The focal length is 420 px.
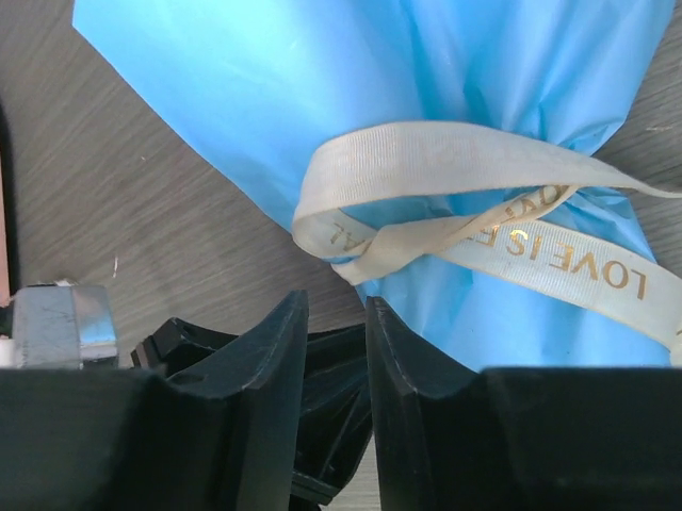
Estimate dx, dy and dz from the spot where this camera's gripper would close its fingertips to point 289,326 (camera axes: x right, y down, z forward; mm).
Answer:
(-11, 0, -41)

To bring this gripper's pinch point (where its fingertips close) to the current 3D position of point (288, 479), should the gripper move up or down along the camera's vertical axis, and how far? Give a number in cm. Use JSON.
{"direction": "down", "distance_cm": 3.6}

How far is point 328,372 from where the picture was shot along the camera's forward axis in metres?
0.193

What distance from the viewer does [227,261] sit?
0.299m

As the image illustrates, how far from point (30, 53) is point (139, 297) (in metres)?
0.227

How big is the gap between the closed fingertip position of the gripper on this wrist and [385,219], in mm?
48

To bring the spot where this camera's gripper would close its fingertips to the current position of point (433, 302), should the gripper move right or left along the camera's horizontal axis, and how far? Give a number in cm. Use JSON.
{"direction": "right", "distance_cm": 4.3}

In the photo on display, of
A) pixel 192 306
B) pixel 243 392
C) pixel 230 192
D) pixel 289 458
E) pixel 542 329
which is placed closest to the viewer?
pixel 243 392

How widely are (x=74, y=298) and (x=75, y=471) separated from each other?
0.118m

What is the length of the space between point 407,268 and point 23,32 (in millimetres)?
389

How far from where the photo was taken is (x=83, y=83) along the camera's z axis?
1.074 feet

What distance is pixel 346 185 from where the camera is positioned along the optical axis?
15.0 centimetres

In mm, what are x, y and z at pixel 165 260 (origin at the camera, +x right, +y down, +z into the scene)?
(-141, 4, 331)

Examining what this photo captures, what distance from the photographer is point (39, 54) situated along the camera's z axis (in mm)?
346

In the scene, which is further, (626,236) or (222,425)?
(626,236)

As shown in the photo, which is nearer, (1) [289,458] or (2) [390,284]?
(1) [289,458]

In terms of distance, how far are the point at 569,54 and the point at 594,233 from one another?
65mm

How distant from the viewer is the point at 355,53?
0.455 feet

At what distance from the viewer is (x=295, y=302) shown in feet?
0.428

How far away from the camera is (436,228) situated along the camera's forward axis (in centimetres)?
16.2

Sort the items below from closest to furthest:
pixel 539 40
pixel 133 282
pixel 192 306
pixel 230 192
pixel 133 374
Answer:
1. pixel 133 374
2. pixel 539 40
3. pixel 230 192
4. pixel 192 306
5. pixel 133 282

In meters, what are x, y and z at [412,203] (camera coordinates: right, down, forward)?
(0.029, -0.021, 0.170)

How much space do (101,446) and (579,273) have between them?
0.164 meters

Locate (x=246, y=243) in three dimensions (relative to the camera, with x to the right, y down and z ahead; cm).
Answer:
(-6.6, -0.8, 28.6)

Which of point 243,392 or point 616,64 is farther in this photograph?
point 616,64

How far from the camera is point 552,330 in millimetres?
169

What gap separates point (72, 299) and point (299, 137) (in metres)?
0.094
